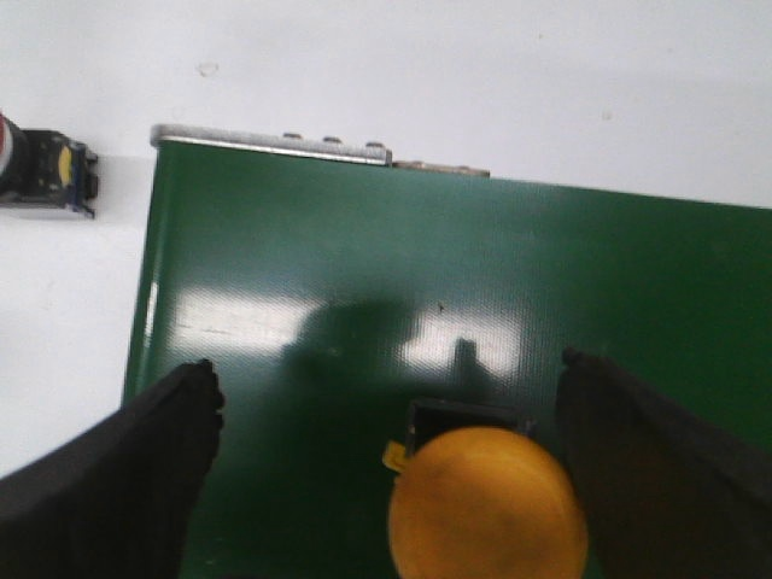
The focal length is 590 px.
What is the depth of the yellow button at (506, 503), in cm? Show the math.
True size ~ 3.6 cm
Opposite edges: (390, 503), (577, 503)
Size in pixels = 577 - 390 = 187 px
Depth = focal length * true size / size in pixels = 590 * 3.6 / 187 = 11.4 cm
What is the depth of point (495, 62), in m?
0.28
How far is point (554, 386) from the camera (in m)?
0.19
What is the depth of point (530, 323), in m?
0.20
